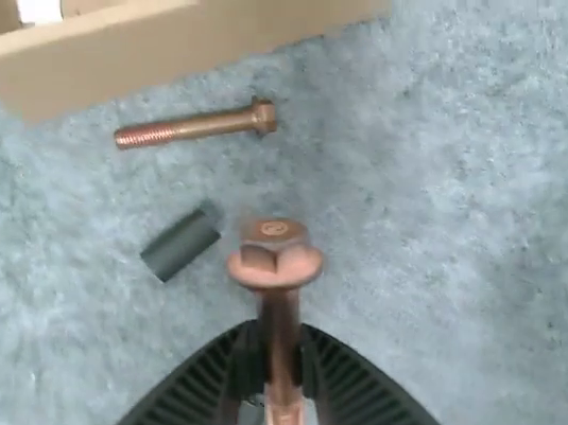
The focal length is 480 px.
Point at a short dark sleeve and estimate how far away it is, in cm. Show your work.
Pixel: (181, 243)
Opposite edges: (150, 268), (212, 218)
Size in pixels = sqrt((212 - 150)^2 + (268 - 218)^2) = 80 px
Real size ≈ 3.5 cm
Distance = focal length * real size / size in pixels = 480 * 3.5 / 80 = 21.0 cm
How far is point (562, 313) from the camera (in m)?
0.279
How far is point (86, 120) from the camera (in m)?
0.222
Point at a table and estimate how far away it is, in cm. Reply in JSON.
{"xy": [478, 211], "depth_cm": 26.8}
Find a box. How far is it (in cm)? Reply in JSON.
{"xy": [158, 48], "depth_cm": 19.0}
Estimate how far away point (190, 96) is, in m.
0.234
